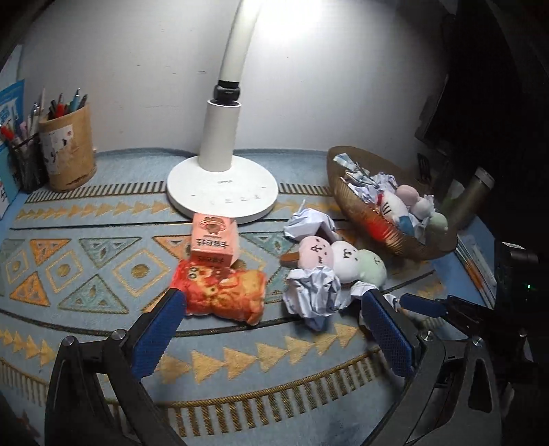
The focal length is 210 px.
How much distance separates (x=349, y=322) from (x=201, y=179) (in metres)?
0.257

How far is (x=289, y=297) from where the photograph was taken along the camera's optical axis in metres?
0.180

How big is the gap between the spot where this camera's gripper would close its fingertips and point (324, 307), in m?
0.057

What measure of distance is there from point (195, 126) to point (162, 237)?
209 mm

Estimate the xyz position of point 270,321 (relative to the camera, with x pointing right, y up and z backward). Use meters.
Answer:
(-0.002, -0.084, -0.180)

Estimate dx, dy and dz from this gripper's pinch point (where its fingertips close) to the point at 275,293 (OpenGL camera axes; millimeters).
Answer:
(3, -28, -72)

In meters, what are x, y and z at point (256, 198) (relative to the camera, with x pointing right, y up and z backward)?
(-0.020, 0.040, -0.274)

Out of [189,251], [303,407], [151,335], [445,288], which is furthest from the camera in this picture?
[445,288]

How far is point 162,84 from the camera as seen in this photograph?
23.9cm

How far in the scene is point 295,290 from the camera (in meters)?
0.168

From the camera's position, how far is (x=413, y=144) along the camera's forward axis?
1.484 feet

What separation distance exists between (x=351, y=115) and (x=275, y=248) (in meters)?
0.325

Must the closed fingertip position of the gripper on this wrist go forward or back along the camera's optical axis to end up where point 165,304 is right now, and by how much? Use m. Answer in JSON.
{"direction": "back", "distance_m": 0.043}

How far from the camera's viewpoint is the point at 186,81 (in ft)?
0.822

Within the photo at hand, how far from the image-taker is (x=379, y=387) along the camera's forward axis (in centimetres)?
14.4

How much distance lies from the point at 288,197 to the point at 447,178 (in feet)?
1.444

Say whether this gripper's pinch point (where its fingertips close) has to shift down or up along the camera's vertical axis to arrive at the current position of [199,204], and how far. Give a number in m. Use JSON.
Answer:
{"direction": "up", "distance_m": 0.064}

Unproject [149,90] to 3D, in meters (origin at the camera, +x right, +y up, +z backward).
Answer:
(-0.195, 0.219, -0.238)

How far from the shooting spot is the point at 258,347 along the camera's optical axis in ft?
0.522

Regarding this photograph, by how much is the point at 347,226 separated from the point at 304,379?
229mm

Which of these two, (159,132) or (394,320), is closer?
(394,320)

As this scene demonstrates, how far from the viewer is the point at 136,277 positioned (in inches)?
6.72

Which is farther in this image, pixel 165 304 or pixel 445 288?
pixel 445 288

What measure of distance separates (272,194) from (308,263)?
0.400 feet

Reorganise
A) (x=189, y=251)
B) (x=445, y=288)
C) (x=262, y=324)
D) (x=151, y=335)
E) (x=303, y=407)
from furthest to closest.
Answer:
(x=445, y=288)
(x=189, y=251)
(x=262, y=324)
(x=303, y=407)
(x=151, y=335)

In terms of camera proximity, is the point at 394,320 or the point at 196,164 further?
the point at 196,164

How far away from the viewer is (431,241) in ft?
0.955
